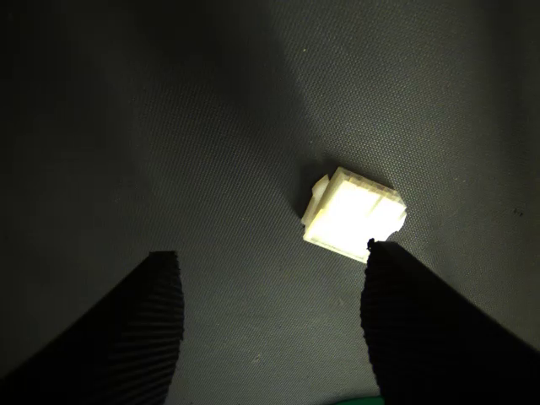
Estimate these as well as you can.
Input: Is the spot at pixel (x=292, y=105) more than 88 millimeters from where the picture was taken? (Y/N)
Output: Y
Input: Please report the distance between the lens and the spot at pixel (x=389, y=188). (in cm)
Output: 16.0
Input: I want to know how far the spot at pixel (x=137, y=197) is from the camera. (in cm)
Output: 16.2
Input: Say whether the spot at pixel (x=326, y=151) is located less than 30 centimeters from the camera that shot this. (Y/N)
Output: Y
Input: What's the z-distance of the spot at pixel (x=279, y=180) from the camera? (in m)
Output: 0.161
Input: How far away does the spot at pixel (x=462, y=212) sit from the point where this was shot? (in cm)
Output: 16.9
